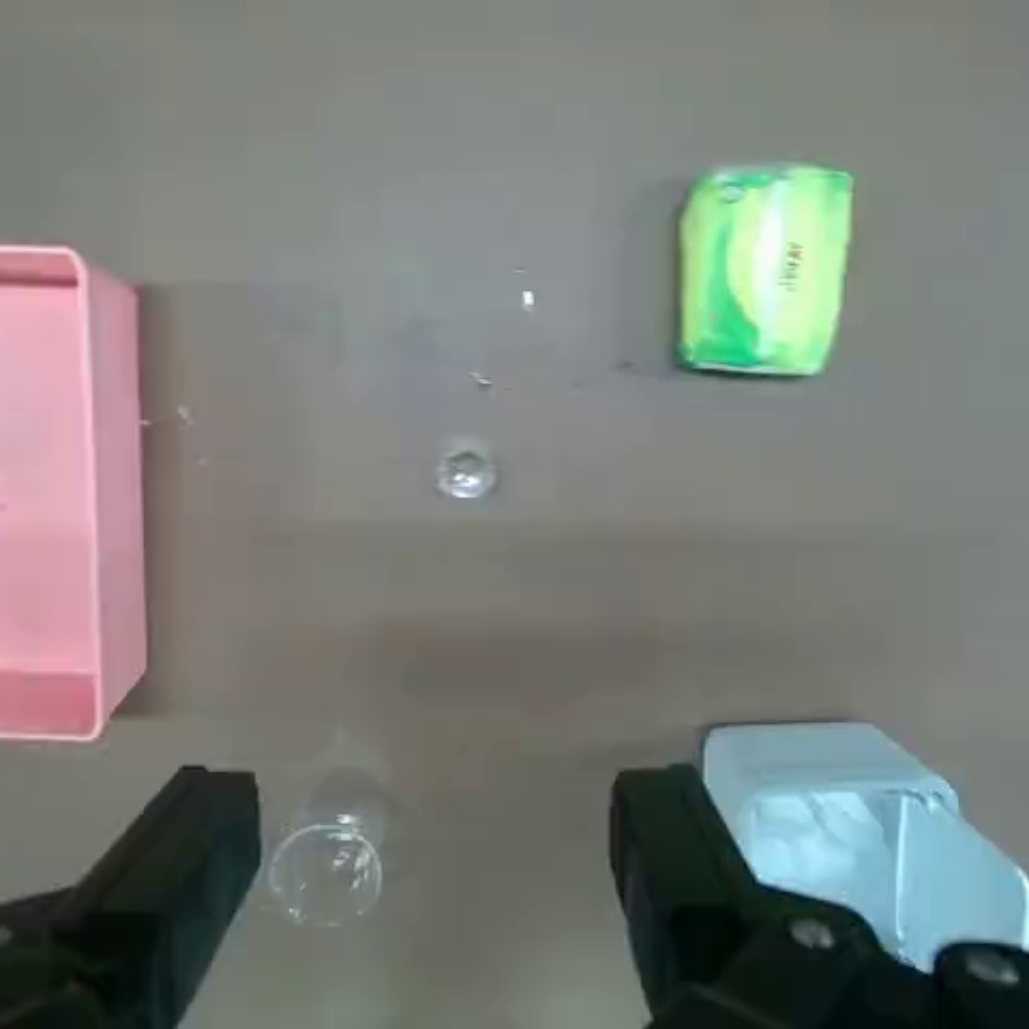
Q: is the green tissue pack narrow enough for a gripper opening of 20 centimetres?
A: Yep
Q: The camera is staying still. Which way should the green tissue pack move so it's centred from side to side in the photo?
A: Left
